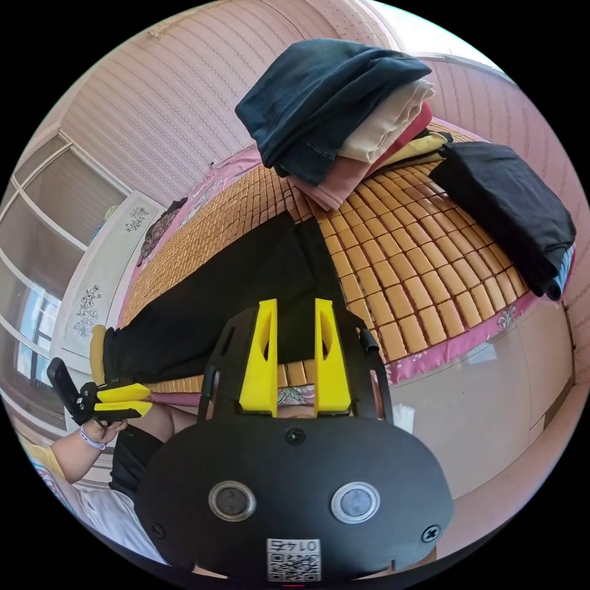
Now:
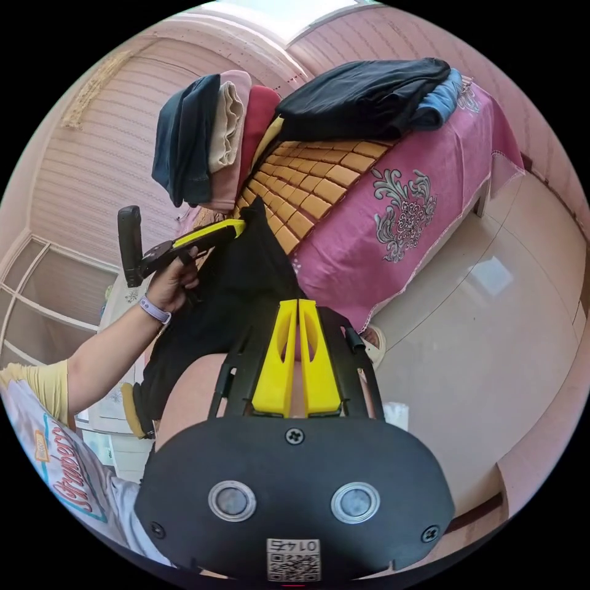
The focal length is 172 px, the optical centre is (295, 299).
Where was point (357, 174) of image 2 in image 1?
[505, 304]
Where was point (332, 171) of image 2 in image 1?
[489, 281]
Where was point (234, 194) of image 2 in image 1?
[347, 194]
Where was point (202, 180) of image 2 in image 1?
[325, 157]
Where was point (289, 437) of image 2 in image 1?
on the gripper
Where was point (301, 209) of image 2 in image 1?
[454, 301]
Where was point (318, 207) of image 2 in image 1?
[471, 314]
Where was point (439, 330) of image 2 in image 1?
[432, 392]
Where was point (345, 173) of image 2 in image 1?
[497, 294]
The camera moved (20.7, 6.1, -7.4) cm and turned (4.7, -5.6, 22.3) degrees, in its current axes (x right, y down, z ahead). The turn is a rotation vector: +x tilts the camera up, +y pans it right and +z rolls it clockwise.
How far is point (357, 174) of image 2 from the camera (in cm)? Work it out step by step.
In image 1: (505, 304)
Lens distortion: too large to triangulate
Depth by eye ≈ 17.6 cm
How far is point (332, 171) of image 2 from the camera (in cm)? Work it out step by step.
In image 1: (489, 281)
Lens distortion: too large to triangulate
Depth by eye ≈ 20.0 cm
